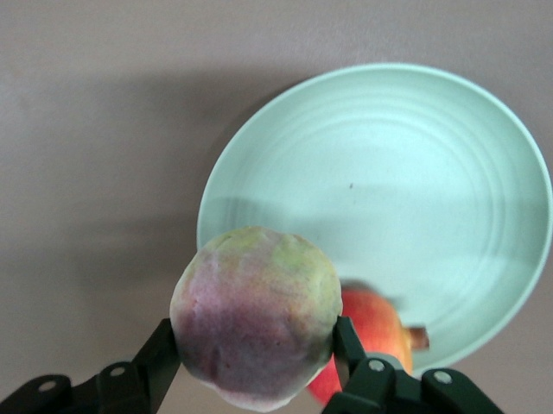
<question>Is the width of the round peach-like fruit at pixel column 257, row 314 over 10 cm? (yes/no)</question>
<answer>no</answer>
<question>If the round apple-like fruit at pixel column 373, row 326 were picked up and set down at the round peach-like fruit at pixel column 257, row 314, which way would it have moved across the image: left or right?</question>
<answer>left</answer>
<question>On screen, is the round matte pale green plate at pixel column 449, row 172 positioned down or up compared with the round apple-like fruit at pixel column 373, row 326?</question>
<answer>up</answer>
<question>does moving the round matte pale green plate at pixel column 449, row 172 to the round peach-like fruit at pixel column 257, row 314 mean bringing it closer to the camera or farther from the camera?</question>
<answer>closer</answer>
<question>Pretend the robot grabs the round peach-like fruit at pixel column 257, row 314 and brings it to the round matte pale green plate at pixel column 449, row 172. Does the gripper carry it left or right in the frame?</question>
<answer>right</answer>
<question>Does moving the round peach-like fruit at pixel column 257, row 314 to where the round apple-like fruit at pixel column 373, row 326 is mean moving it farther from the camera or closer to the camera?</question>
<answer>farther</answer>
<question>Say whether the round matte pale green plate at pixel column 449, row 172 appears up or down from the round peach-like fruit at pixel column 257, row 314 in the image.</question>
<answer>up</answer>
